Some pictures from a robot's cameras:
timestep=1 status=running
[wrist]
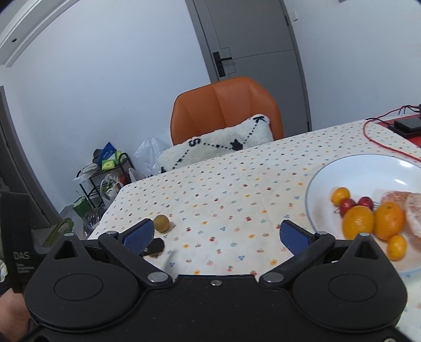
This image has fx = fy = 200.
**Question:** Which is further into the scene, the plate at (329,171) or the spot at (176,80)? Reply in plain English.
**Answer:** The more distant is the spot at (176,80).

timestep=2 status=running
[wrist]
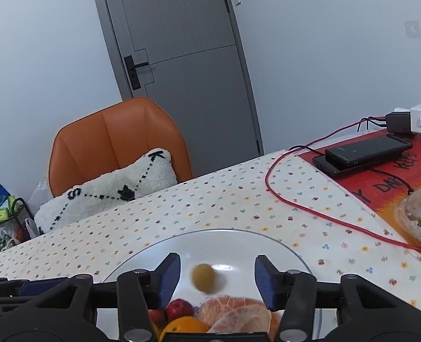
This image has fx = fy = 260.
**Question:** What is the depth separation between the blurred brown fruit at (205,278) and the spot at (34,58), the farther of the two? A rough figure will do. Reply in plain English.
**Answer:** by 117cm

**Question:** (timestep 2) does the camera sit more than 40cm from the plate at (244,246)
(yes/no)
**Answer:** No

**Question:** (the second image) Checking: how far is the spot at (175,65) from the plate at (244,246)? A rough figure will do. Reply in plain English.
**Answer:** I'd say 167cm.

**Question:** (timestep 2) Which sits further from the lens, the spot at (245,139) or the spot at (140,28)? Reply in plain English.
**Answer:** The spot at (245,139).

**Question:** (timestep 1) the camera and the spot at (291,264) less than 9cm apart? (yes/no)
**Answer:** Yes

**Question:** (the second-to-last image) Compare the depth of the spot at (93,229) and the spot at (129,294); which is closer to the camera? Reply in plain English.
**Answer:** The nearer one is the spot at (129,294).

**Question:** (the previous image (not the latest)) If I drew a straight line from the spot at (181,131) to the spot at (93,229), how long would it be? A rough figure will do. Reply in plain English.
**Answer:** It's about 146cm.

